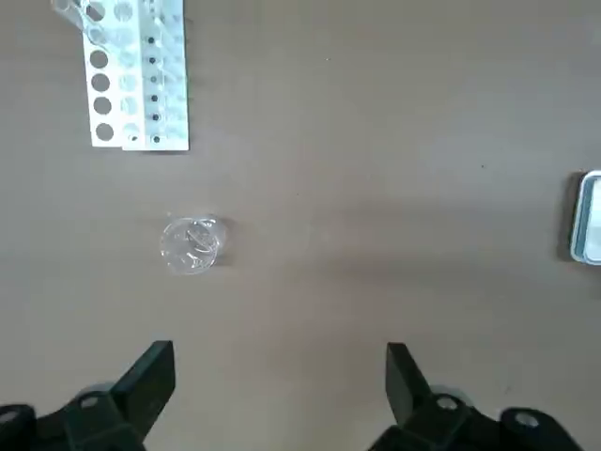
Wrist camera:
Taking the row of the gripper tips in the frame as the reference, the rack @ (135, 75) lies above it.
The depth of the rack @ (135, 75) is 45.9 centimeters.
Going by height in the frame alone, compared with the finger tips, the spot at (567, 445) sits lower.
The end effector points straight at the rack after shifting 20.9 centimeters left and 20.7 centimeters up.
